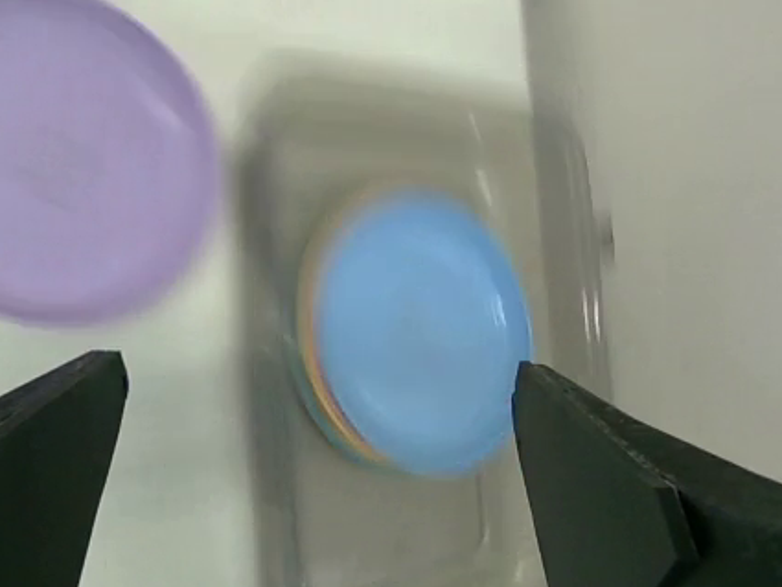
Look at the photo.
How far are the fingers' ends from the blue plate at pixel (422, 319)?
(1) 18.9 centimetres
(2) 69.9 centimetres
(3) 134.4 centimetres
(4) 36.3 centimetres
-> (4) 36.3 centimetres
